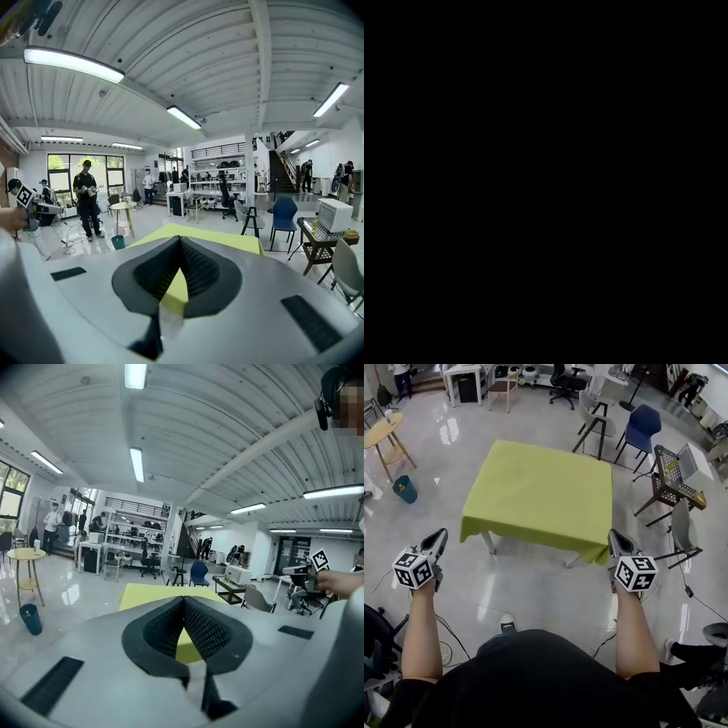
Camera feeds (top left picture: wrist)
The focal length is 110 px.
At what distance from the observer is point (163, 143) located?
631.5 centimetres

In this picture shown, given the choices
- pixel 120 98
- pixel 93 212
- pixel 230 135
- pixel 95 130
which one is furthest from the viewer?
pixel 230 135

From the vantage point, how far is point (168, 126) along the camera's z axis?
4.335 meters

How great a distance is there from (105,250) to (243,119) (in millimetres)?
6589

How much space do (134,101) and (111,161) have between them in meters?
5.219

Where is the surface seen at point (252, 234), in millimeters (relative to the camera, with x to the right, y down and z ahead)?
(1937, 1411, 2519)

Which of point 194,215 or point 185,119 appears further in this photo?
point 194,215

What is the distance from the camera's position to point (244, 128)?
14.569 feet

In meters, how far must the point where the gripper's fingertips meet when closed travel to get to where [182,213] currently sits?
4.389

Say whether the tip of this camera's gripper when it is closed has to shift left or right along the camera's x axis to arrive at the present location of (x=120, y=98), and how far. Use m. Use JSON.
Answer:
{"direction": "left", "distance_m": 1.606}

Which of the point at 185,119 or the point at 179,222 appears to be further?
the point at 179,222

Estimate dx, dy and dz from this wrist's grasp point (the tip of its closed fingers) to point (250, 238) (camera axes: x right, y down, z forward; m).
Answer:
(0.649, 0.463, 0.744)

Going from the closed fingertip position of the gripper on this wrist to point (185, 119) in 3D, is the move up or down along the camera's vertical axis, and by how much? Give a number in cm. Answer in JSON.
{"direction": "up", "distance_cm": 189.7}

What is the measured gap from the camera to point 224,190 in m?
4.038

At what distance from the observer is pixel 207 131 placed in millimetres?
5153

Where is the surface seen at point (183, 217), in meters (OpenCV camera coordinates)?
(0.049, 1.440, 4.330)

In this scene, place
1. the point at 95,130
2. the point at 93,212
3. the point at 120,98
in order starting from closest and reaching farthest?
1. the point at 120,98
2. the point at 93,212
3. the point at 95,130

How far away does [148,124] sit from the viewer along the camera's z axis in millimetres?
4009

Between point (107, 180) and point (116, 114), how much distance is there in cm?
467.5

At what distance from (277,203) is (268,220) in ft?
5.591

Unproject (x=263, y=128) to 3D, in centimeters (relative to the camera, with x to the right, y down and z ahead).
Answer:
(368.6, -242.2, 401.7)

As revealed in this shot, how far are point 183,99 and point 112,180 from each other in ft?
21.101

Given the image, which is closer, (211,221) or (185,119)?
(185,119)

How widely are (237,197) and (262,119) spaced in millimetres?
3231

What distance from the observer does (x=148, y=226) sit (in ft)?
12.140

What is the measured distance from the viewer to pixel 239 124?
14.307 ft

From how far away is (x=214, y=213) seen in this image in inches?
181.15
